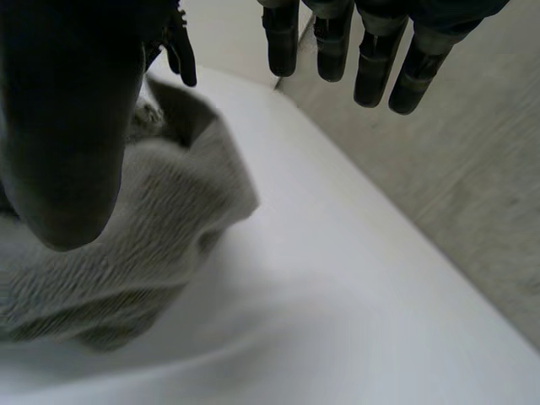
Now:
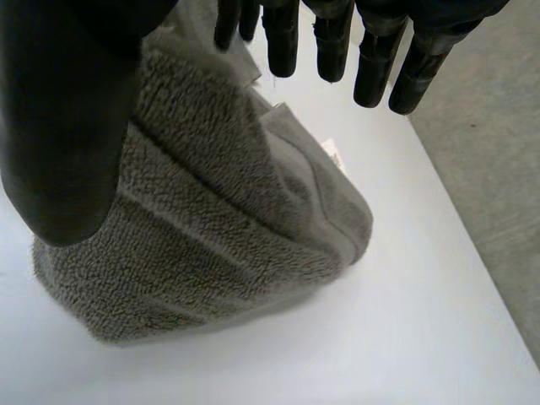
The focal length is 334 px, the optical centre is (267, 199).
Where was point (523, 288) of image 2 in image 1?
[460, 245]
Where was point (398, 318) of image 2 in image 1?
[364, 306]
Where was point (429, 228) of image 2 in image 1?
[370, 221]
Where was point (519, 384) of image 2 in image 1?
[483, 327]
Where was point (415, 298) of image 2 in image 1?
[374, 284]
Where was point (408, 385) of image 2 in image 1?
[389, 360]
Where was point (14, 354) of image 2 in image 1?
out of view
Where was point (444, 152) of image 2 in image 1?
[361, 153]
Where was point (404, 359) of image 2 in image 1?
[379, 340]
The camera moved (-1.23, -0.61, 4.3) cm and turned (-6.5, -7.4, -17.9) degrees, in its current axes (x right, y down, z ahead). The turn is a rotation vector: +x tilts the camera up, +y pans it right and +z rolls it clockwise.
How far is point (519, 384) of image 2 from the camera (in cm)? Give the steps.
Match in image 1: (483, 327)
Lens distortion: small
With the camera's turn undone = (483, 327) rotated by (6.5, 7.4, 17.9) degrees = (488, 363)
Parallax in x = 488 - 519 = -31 px
Pixels from centre = 488 - 267 = 221 px
Depth = (focal length * move right - pixels from centre * move ahead) / parallax = (334 * (-1.23) - 221 * 4.3) / (-31) = (-410.82 - 950.3) / (-31) = -1361.12 / (-31) = 43.9 cm
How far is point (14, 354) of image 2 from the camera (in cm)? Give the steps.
Match in image 1: out of view, so can't triangulate
Depth by eye ~ 18.3 cm
